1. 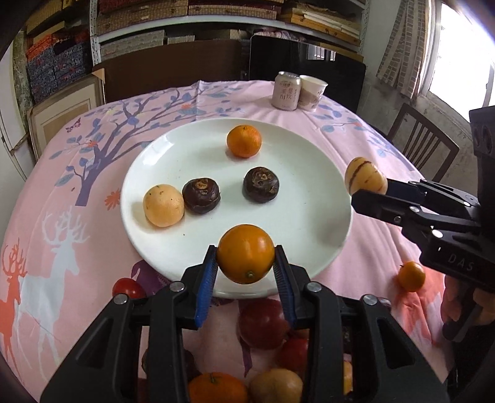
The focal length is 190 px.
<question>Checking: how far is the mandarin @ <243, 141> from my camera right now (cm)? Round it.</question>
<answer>24</answer>
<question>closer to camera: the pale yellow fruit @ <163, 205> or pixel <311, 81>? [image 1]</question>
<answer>pale yellow fruit @ <163, 205></answer>
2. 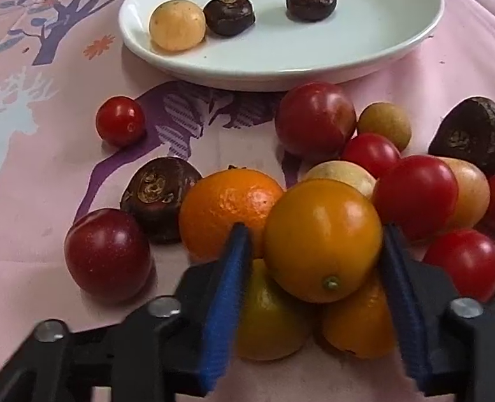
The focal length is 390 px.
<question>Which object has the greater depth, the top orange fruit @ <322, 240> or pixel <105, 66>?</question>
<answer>pixel <105, 66></answer>
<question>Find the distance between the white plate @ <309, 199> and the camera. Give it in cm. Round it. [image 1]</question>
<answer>22</answer>
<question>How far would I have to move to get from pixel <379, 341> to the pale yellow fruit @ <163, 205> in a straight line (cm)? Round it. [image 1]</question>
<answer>18</answer>
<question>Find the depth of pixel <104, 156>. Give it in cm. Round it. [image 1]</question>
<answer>26</answer>
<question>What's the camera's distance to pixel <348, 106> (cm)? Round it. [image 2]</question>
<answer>19</answer>
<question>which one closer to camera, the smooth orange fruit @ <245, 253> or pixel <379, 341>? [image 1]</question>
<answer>pixel <379, 341></answer>
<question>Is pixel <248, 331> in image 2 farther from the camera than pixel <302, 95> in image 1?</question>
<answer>No.</answer>
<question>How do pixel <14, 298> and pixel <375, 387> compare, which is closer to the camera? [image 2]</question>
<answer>pixel <375, 387></answer>
